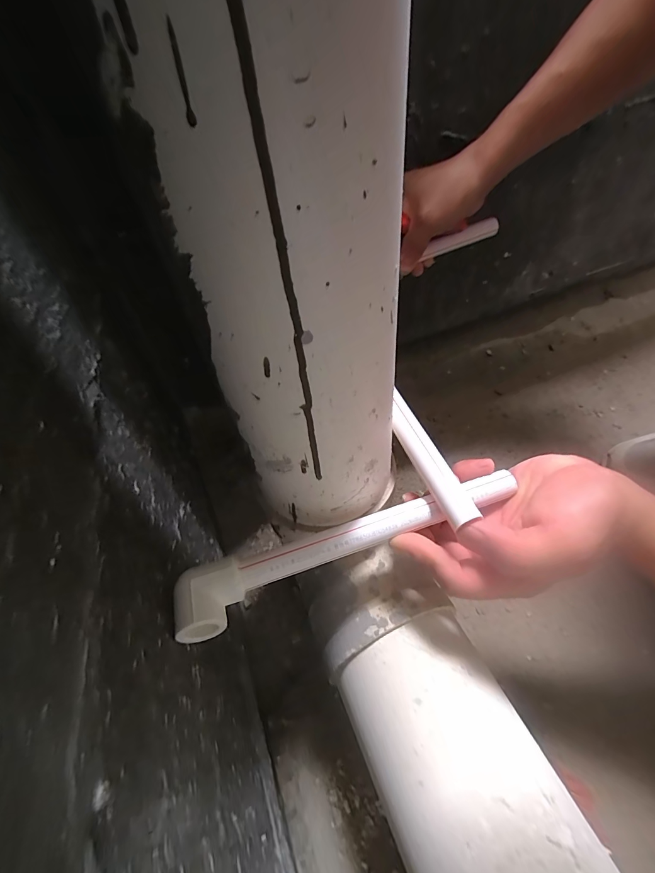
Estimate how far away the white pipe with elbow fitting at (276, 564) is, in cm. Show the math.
Endpoints: (173, 628), (510, 471)
Physical size ≈ 25.0 cm
Apparent size = √((510 - 173)² + (628 - 471)²) = 372 px
Focal length ≈ 370 px
Distance = focal length × physical size / apparent size = 370 × 25.0 / 372 = 24.9 cm
